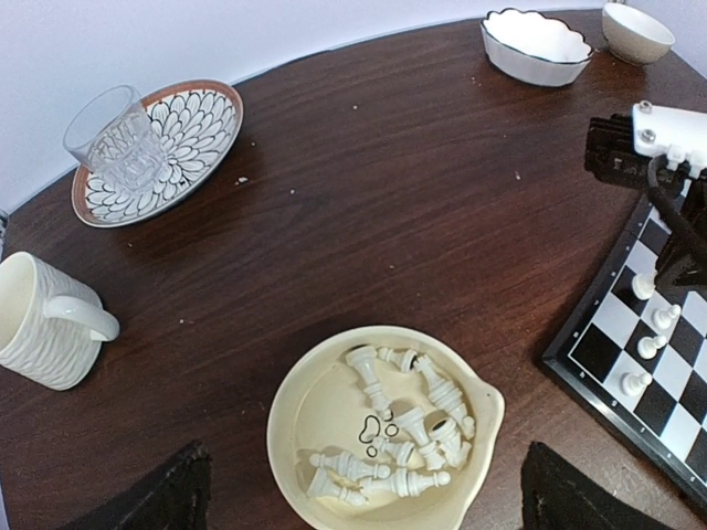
Q: Does the end effector have to travel left to line up with the patterned plate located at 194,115?
A: Yes
Q: Is the fingertip distance to the pale mug shorter than 20 cm?
A: No
Q: Which is in closer range of the fingertips, the board located at 661,422 or the cream bowl located at 320,413?
A: The cream bowl
Q: How far ahead, along the approach direction, is the patterned plate from the gripper fingers? Report lengths in centimetres.
A: 34.5 cm
